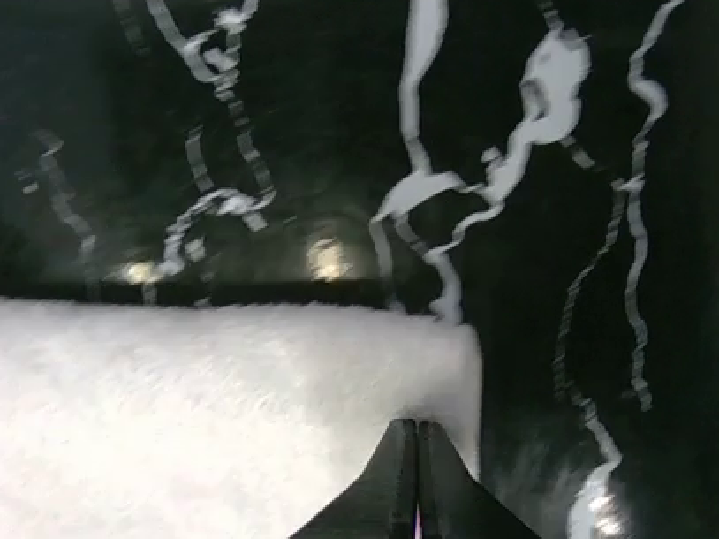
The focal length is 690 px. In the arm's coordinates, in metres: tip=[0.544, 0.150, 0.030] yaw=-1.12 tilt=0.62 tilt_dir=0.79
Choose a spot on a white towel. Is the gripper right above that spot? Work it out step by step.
White towel: at (18, 425)
Where the gripper would land: (428, 418)
Gap right in the picture ≈ -0.113 m
Gap up in the picture ≈ -0.010 m
Picture right, in the arm's axes = (cos(yaw), sin(yaw)) = (cos(-1.12), sin(-1.12)) = (0.436, -0.900)
Picture up, in the arm's axes = (-sin(yaw), cos(yaw)) = (0.900, 0.436)
Move = gap right × picture right + gap up × picture up = -0.113 × (0.436, -0.900) + (-0.010) × (0.900, 0.436) = (-0.058, 0.097) m
New position = tip + move = (0.544, 0.150) + (-0.058, 0.097) = (0.486, 0.247) m
Distance to move = √((-0.058)² + 0.097²) = 0.113 m
Lined up (within 0.02 m)? 0.113 ≥ 0.02, so no
